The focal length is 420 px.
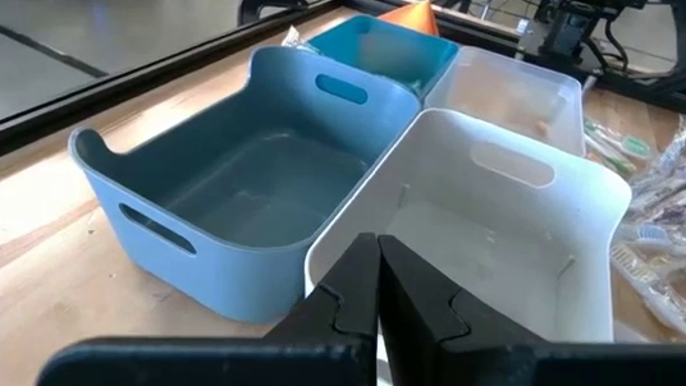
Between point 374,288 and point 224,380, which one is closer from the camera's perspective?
point 224,380

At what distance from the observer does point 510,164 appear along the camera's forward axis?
0.29 m

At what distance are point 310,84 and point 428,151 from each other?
11.5 cm

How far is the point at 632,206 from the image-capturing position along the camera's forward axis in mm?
339

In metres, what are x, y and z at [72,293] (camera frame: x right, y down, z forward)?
(-0.151, 0.056, 0.227)

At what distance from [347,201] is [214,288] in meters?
0.08

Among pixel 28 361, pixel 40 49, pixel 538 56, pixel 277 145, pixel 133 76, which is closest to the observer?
pixel 28 361

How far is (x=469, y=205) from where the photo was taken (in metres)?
0.32

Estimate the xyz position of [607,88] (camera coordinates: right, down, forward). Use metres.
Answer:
(0.393, -0.155, 0.616)

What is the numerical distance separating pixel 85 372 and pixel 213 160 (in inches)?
11.69

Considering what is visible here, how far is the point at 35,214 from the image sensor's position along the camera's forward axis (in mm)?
264

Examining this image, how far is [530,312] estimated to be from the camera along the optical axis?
0.27m

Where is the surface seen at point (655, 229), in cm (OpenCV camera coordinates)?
(23.4, 2.7, 31.1)

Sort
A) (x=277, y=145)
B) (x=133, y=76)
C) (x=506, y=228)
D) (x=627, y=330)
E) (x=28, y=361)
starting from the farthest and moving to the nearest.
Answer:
(x=133, y=76), (x=277, y=145), (x=506, y=228), (x=627, y=330), (x=28, y=361)

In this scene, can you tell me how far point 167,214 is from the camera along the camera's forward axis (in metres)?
0.18

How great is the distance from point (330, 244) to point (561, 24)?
593 millimetres

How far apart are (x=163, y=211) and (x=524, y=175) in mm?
235

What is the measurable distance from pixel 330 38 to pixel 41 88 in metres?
2.04

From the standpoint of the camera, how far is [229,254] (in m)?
0.18

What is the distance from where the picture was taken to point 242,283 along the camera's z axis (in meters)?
0.20

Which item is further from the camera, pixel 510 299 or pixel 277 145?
pixel 277 145

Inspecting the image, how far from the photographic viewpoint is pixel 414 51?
1.571 ft

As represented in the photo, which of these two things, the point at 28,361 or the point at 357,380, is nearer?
the point at 357,380
